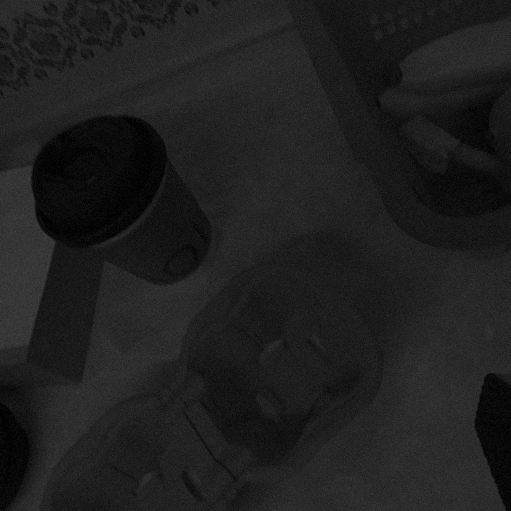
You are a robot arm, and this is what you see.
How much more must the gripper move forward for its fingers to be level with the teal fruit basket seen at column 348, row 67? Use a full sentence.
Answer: Measured along the approach axis, the fingertips are short of the teal fruit basket seen at column 348, row 67 by 21.5 cm.
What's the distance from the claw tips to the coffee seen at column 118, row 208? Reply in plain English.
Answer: Distance from the fingertips to the coffee seen at column 118, row 208: 19.3 cm.
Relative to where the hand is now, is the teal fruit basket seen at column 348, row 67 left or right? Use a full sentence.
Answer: To center on the teal fruit basket seen at column 348, row 67, the arm must translate right.
